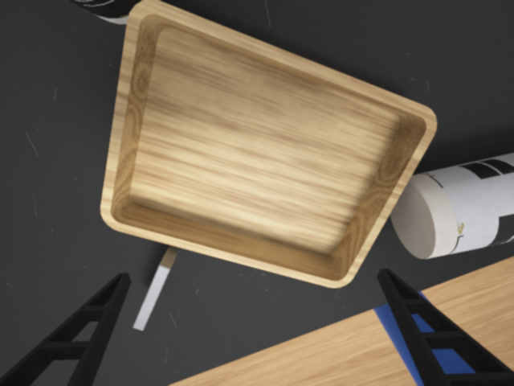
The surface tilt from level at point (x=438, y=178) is 80 degrees.
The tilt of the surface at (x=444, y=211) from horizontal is 31 degrees.
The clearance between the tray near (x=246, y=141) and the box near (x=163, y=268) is 0.7 inches.
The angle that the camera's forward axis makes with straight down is 21 degrees.
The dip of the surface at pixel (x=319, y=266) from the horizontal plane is 90 degrees.
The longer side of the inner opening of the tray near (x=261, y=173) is 7.7 inches.
